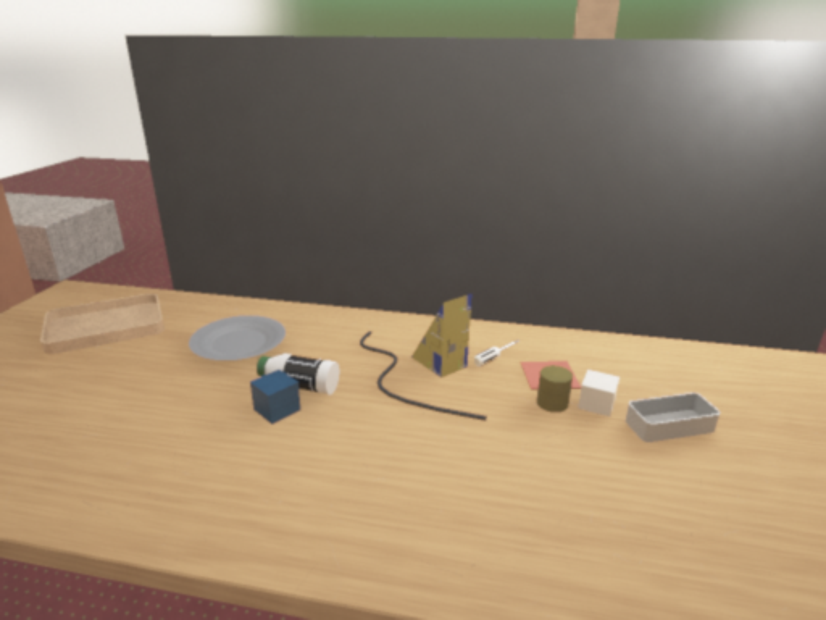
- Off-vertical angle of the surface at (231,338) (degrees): 88
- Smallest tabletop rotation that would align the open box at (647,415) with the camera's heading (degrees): 77
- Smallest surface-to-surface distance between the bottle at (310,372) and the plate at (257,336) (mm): 39
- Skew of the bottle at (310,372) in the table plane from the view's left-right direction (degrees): 16
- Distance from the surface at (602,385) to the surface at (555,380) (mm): 65
